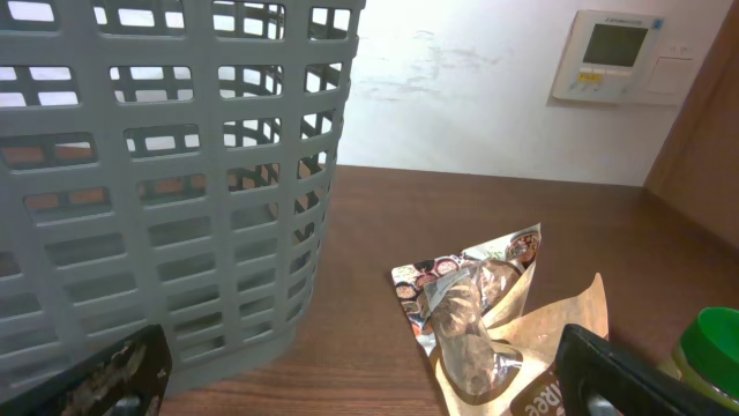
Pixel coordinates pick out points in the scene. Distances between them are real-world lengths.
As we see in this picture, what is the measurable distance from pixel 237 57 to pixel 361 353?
0.241 metres

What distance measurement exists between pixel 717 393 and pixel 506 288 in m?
0.138

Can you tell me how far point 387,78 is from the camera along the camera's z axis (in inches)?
22.02

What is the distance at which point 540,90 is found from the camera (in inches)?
22.75

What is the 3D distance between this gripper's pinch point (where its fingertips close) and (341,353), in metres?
0.219

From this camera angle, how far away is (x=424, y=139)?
23.97 inches

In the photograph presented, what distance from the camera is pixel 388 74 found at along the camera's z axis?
557 millimetres

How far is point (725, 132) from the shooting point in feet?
1.789

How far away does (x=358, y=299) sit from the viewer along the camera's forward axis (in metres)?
0.352

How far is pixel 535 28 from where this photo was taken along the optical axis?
534mm

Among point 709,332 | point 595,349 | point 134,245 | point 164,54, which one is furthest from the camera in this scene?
point 709,332

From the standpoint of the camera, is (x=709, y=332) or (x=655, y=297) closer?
(x=709, y=332)

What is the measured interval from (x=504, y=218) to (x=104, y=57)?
19.19 inches

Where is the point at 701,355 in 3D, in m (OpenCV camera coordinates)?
(0.213, 0.094, 0.236)

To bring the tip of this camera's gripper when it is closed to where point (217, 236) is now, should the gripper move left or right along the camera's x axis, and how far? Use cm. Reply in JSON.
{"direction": "left", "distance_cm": 7.1}

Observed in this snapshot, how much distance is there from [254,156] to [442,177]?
1.604 feet

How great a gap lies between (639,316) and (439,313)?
216mm

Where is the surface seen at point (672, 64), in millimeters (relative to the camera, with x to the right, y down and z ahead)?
(467, -217, 565)

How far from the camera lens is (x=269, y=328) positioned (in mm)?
253

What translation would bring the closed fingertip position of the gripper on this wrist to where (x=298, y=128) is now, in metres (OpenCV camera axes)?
(-0.030, -0.069, 0.070)

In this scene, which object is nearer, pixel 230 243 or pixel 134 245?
pixel 134 245

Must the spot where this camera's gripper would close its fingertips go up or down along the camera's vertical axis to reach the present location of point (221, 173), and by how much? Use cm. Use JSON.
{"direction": "up", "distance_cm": 4.9}

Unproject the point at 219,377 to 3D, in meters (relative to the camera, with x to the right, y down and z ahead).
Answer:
(-0.104, 0.121, 0.264)

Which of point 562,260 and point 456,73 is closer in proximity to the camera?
point 562,260

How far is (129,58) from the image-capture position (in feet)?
0.385

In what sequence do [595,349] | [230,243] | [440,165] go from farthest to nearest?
[440,165] → [230,243] → [595,349]

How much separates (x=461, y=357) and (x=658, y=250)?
1.231 feet
